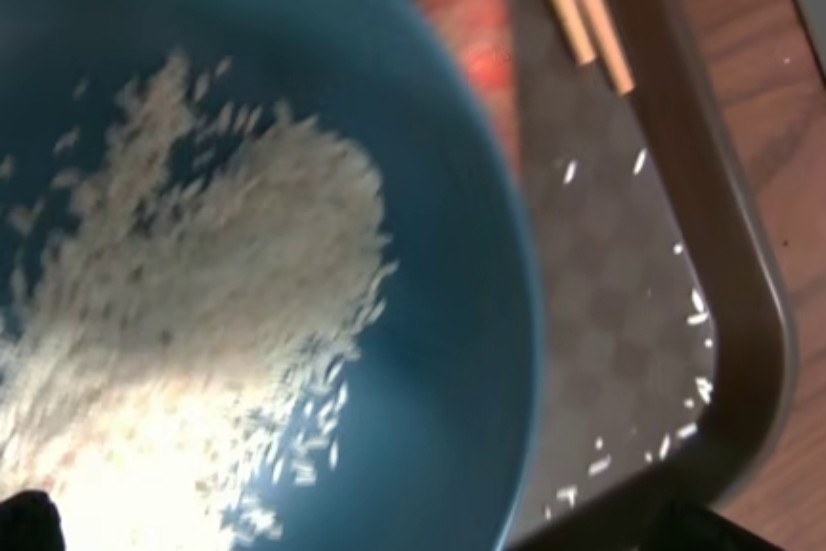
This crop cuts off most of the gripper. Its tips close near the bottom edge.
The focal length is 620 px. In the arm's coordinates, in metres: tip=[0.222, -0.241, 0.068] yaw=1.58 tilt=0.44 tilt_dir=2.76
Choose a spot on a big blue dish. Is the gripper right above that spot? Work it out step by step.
Big blue dish: at (117, 119)
Where the gripper would land: (300, 423)
Error right in the picture ≈ -0.044 m
Error up in the picture ≈ 0.076 m
Picture right, in the arm's axes = (cos(yaw), sin(yaw)) = (cos(1.58), sin(1.58)) = (-0.009, 1.000)
Picture up, in the arm's axes = (-sin(yaw), cos(yaw)) = (-1.000, -0.009)
Move = error right × picture right + error up × picture up = -0.044 × (-0.009, 1.000) + 0.076 × (-1.000, -0.009) = (-0.076, -0.045) m
Goal = tip + move = (0.222, -0.241) + (-0.076, -0.045) = (0.146, -0.286) m
Length of the move = √((-0.076)² + (-0.045)²) = 0.088 m
Lined up (within 0.02 m)? 0.088 ≥ 0.02, so no
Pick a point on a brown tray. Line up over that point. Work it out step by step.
Brown tray: at (614, 291)
Where the gripper would land: (300, 423)
Error right in the picture ≈ 0.093 m
Error up in the picture ≈ 0.035 m
Picture right, in the arm's axes = (cos(yaw), sin(yaw)) = (cos(1.58), sin(1.58)) = (-0.009, 1.000)
Picture up, in the arm's axes = (-sin(yaw), cos(yaw)) = (-1.000, -0.009)
Move = error right × picture right + error up × picture up = 0.093 × (-0.009, 1.000) + 0.035 × (-1.000, -0.009) = (-0.036, 0.093) m
Goal = tip + move = (0.222, -0.241) + (-0.036, 0.093) = (0.186, -0.148) m
Length of the move = √((-0.036)² + 0.093²) = 0.100 m
Lined up before the move (within 0.02 m)? 0.100 ≥ 0.02, so no
